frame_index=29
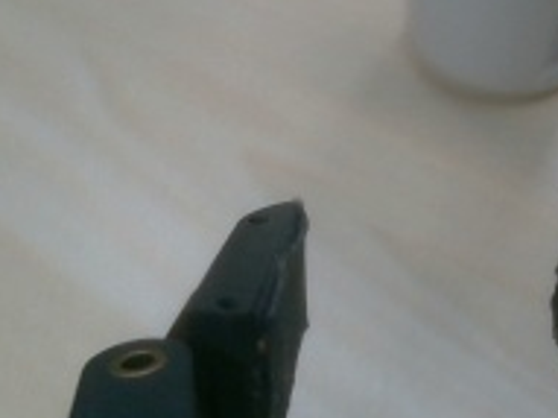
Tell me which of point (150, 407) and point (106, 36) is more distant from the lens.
point (106, 36)

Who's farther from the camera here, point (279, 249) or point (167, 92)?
point (167, 92)

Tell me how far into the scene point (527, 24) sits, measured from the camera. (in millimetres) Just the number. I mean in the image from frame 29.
187

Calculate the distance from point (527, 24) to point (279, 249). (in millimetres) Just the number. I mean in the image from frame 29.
140

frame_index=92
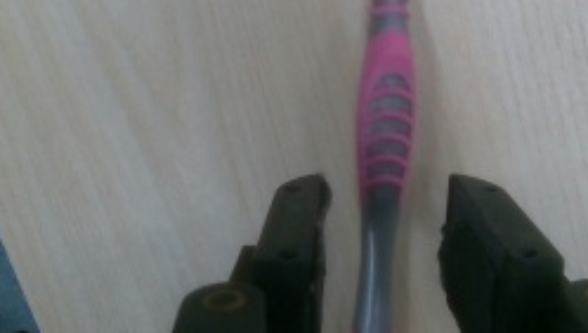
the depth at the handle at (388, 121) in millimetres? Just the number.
117

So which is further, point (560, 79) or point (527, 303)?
point (560, 79)

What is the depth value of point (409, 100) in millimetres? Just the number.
117

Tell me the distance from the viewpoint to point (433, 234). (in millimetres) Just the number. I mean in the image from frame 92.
129

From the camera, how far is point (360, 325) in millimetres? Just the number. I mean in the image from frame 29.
173

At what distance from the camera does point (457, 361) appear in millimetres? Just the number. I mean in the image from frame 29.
164

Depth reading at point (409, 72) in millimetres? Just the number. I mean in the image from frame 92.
117

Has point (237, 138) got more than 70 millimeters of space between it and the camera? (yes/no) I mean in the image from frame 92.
Yes.

